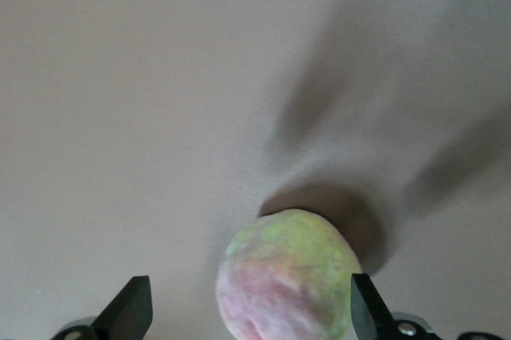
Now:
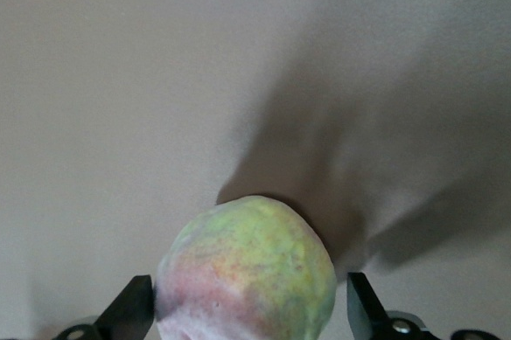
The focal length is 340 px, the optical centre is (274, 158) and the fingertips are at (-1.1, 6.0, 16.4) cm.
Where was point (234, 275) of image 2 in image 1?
[291, 274]
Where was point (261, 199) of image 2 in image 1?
[303, 213]
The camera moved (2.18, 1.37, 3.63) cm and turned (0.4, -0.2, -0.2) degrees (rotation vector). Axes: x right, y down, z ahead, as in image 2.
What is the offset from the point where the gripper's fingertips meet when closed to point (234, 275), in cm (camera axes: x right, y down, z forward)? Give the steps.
Same point in image 1: (291, 274)
Lens distortion: small
Without the rotation = (291, 274) rotated by (-0.4, 0.2, 0.2) degrees = (292, 277)
Disparity in x = 292 - 234 = 58 px
Pixels from centre = 292 - 274 = 18 px
Depth = (focal length · move right - pixels from centre · move ahead) / disparity = (340 · 2.18 - 18 · 3.63) / 58 = (741.2 - 65.34) / 58 = 675.86 / 58 = 11.7 cm
Right of the camera = (x - centre x) · depth / focal length = (234 - 274) · 11.7 / 340 = -1.4 cm
Down from the camera = (y - centre y) · depth / focal length = (275 - 158) · 11.7 / 340 = 4.0 cm
Offset = (right, down, depth) - fingertips = (-1.4, 4.0, 11.7) - (-1.1, 6.0, 16.4) = (-0.3, -2.0, -4.7) cm
Would closing now pinch that exact spot? no
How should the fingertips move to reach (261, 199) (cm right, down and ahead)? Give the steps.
Same point in image 1: (303, 213)
Lens distortion: small
Without the rotation = (303, 213) rotated by (-0.4, 0.2, 0.2) degrees = (304, 216)
Disparity in x = 304 - 261 = 43 px
Pixels from centre = 304 - 274 = 30 px
Depth = (focal length · move right - pixels from centre · move ahead) / disparity = (340 · 2.18 - 30 · 3.63) / 43 = (741.2 - 108.9) / 43 = 632.3 / 43 = 14.7 cm
Right of the camera = (x - centre x) · depth / focal length = (261 - 274) · 14.7 / 340 = -0.6 cm
Down from the camera = (y - centre y) · depth / focal length = (199 - 158) · 14.7 / 340 = 1.8 cm
Offset = (right, down, depth) - fingertips = (-0.6, 1.8, 14.7) - (-1.1, 6.0, 16.4) = (0.5, -4.2, -1.7) cm
Would closing now pinch that exact spot? no
